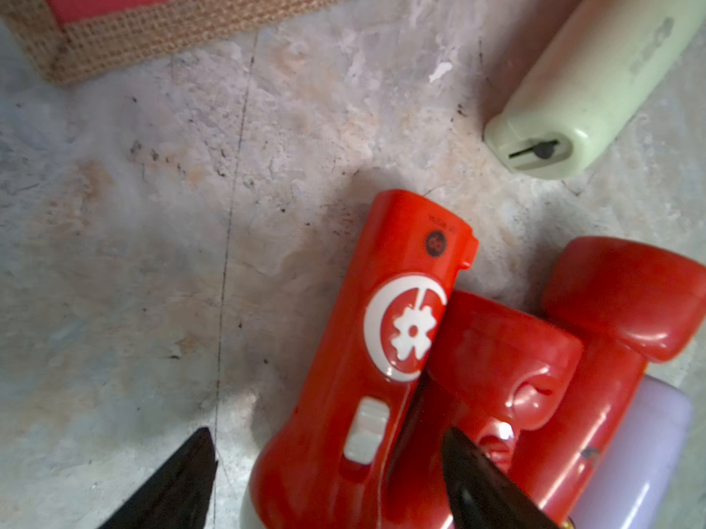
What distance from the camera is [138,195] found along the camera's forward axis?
9.8 centimetres

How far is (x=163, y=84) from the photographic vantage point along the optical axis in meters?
0.097

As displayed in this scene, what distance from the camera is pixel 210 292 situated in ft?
0.353

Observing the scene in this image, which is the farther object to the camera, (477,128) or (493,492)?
(477,128)

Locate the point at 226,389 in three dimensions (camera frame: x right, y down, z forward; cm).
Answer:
(-5.0, 4.7, 11.3)

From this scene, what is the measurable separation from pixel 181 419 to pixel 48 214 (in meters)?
0.083

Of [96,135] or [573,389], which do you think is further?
[573,389]

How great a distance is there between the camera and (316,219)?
116mm

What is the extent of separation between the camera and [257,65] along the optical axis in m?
0.105

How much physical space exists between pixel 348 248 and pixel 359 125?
1.78 inches

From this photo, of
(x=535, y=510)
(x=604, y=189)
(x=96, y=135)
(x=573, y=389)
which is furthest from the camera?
(x=604, y=189)

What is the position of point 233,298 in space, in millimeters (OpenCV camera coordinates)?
(-46, 12, 110)

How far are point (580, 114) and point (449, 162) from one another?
0.138ft

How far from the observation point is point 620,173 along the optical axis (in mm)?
153

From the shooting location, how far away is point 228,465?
0.380 feet

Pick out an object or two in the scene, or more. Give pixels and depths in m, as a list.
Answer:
- white moon badge (403, 329): 0.095 m

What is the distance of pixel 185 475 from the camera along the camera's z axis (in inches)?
2.78

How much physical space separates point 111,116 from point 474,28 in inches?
5.50
